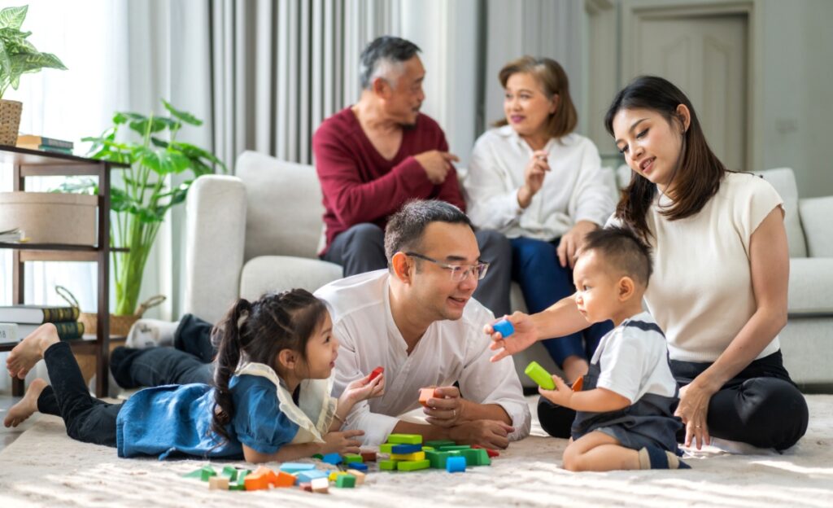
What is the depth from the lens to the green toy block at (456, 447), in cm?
176.7
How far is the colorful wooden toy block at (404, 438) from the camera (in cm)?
179.7
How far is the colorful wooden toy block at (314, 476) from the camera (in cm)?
154.3
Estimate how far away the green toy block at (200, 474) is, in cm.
157.0
